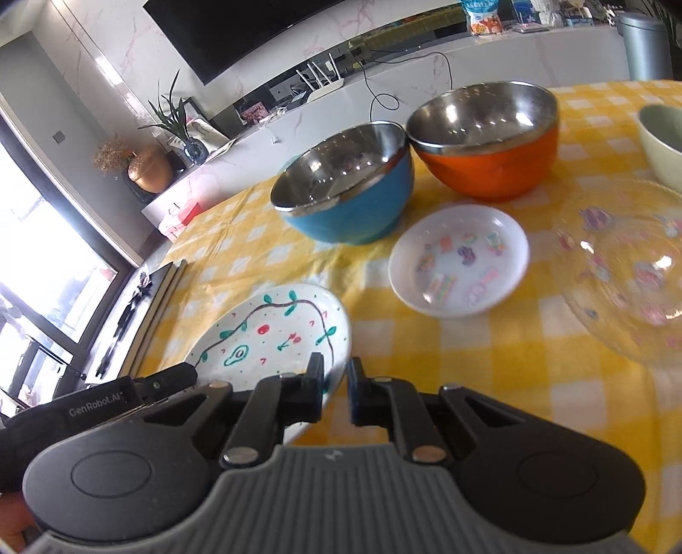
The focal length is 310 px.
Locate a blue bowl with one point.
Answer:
[347, 188]

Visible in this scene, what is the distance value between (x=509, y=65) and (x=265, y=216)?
4.321 feet

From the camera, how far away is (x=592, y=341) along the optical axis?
132mm

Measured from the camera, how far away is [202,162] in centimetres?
174.4

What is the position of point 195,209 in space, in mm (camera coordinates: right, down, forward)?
(-884, -488, 1832)

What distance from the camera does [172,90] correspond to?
1.520 meters

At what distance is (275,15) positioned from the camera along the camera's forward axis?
1.099 metres

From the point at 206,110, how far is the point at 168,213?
2.613ft

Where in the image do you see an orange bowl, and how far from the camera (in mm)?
(486, 145), 173 mm

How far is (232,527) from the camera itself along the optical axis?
36 mm

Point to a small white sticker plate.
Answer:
(458, 260)

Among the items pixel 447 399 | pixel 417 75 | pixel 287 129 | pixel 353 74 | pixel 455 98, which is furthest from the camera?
pixel 287 129

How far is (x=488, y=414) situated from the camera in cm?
7.2

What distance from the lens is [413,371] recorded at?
183 millimetres

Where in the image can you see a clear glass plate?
[631, 269]

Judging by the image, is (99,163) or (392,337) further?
(99,163)

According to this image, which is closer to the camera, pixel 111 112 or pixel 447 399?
pixel 447 399

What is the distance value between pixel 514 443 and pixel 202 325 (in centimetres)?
33.6

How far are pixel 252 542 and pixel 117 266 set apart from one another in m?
2.787

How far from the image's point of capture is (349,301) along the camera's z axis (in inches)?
9.76

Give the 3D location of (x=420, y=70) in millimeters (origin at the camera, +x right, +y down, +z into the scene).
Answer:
(362, -934, 1114)
